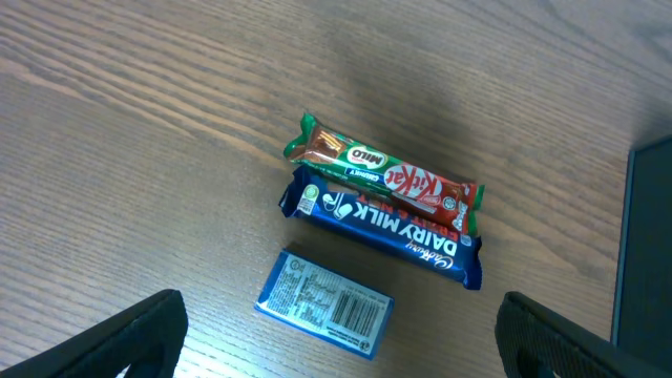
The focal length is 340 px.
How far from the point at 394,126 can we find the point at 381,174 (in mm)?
53

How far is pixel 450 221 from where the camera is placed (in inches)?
9.13

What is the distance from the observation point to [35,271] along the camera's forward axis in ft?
0.674

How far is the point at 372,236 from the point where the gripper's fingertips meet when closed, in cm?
13.0

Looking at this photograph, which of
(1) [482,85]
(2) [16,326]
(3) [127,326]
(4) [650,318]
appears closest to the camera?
(3) [127,326]

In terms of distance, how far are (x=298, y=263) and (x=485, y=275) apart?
135 mm

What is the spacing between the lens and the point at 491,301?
0.237m

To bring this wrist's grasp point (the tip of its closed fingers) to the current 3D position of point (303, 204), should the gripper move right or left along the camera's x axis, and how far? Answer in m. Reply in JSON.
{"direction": "left", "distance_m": 0.022}

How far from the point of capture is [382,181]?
229 mm

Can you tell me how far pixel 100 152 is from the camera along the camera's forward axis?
0.751ft

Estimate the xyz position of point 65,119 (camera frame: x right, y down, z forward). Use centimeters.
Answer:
(-18.8, -4.8, 23.2)

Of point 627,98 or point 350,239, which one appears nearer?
point 350,239

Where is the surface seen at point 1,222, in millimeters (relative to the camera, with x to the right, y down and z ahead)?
(-210, 21, 211)

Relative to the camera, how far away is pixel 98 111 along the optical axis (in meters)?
0.236

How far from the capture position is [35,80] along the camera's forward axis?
237 millimetres

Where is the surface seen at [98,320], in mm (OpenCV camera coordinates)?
(-145, 79, 203)

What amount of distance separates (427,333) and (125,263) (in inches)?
7.89

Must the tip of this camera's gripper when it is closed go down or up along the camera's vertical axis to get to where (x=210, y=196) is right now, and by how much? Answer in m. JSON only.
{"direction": "up", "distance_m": 0.028}

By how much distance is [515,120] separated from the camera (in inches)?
10.98

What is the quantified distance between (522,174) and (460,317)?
0.398 ft

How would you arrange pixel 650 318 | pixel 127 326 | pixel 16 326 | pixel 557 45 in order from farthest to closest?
pixel 557 45 → pixel 650 318 → pixel 16 326 → pixel 127 326

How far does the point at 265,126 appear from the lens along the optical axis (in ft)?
0.818

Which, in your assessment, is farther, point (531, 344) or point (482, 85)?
point (482, 85)

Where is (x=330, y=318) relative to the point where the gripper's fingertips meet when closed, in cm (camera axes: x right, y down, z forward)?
(-0.4, 4.2, 10.4)

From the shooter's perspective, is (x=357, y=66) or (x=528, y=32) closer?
(x=357, y=66)

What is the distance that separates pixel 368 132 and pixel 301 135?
5.3 centimetres

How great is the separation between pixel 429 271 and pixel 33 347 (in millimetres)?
246
